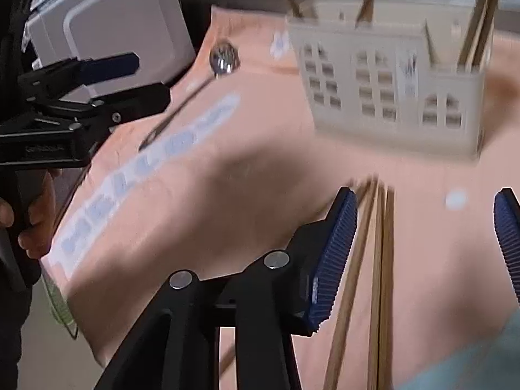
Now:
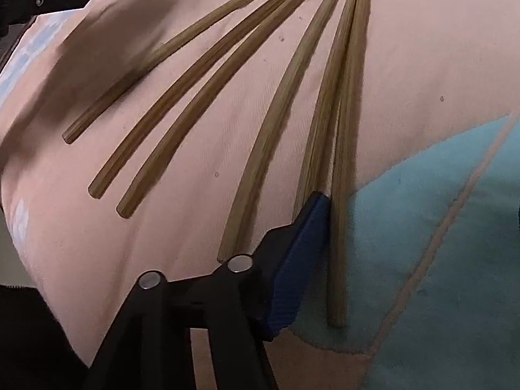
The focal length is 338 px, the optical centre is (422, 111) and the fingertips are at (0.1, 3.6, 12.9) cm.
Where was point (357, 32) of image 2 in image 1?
[386, 269]
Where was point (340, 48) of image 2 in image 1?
[377, 284]
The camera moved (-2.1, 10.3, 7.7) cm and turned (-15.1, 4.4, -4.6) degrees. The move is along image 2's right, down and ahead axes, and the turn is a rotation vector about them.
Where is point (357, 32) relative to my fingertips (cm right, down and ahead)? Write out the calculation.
Match in image 1: (386, 269)
Lens distortion: too large to triangulate
Depth ≈ 18.1 cm
Right of the camera ≈ -3.6 cm
Down from the camera ≈ -4.4 cm
Offset = (right, down, depth) − fingertips = (-3.6, -4.4, 18.1) − (0.1, 3.6, 12.9) = (-3.7, -8.0, 5.2) cm
Would closing now pinch that exact spot? no
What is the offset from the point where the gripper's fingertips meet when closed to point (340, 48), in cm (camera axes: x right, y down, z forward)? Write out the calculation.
Match in image 1: (377, 284)
Lens distortion: too large to triangulate
Depth ≈ 17.3 cm
Right of the camera = (x − centre x) × depth ÷ focal length = (340 − 422) × 17.3 ÷ 338 = -4.2 cm
Down from the camera = (y − centre y) × depth ÷ focal length = (48 − 111) × 17.3 ÷ 338 = -3.2 cm
Offset = (right, down, depth) − fingertips = (-4.2, -3.2, 17.3) − (0.1, 3.6, 12.9) = (-4.3, -6.8, 4.4) cm
Would closing now pinch that exact spot? no
